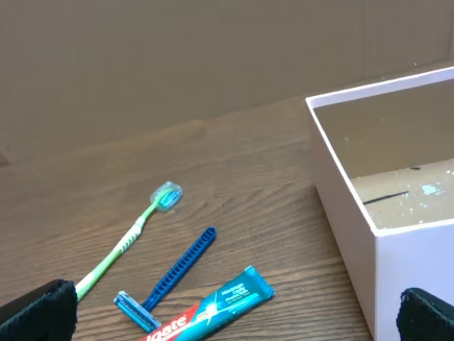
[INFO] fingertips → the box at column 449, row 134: 0.338 metres.
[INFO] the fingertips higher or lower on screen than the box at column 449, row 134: Lower.
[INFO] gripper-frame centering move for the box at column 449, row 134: 0.217 metres to the right and 0.036 metres down.
